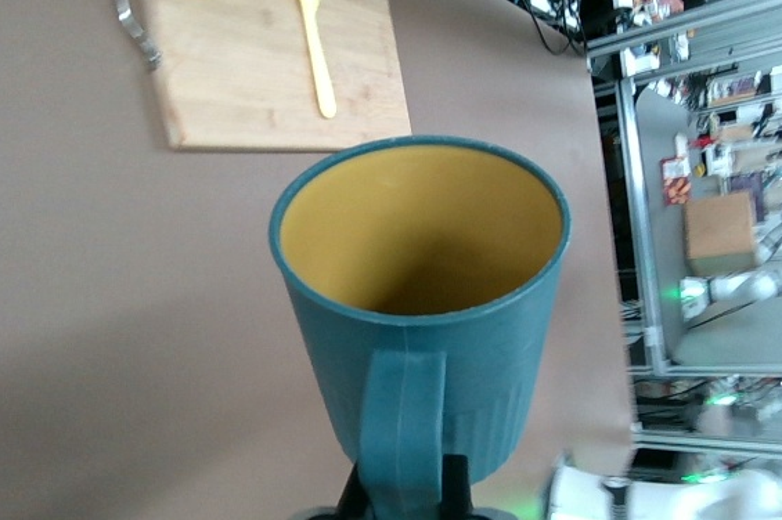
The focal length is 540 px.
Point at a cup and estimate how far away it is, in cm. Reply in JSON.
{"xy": [420, 245], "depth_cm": 18.5}
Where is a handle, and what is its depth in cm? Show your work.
Pixel: (402, 415)
Endpoints: (359, 455), (442, 458)
Apparent size = √((442 - 359)² + (458 - 455)²) = 83 px
Real size ≈ 1.7 cm
Depth = focal length · real size / apparent size = 540 · 1.7 / 83 = 11.1 cm
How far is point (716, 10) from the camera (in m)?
1.386
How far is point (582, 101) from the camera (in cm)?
143.7
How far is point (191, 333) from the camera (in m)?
0.431
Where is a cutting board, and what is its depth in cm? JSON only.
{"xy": [233, 76], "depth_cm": 46.6}
